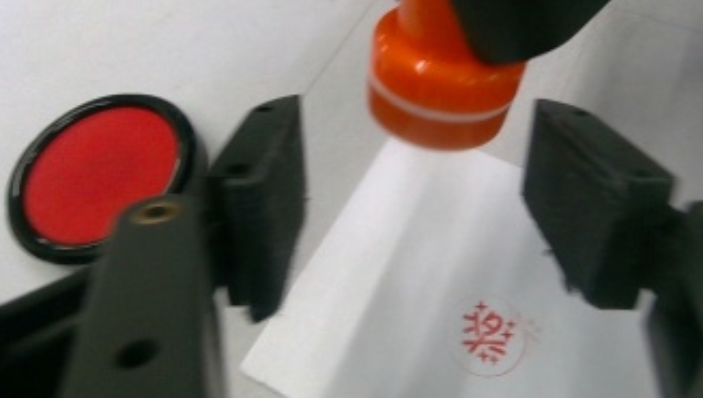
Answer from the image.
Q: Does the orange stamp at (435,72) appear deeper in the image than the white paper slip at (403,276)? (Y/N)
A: N
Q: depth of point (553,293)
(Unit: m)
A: 0.140
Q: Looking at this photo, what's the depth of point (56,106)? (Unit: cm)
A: 20.6
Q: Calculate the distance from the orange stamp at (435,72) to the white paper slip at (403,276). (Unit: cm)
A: 9.0
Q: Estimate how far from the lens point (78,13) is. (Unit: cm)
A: 23.3
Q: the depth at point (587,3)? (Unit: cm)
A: 6.1
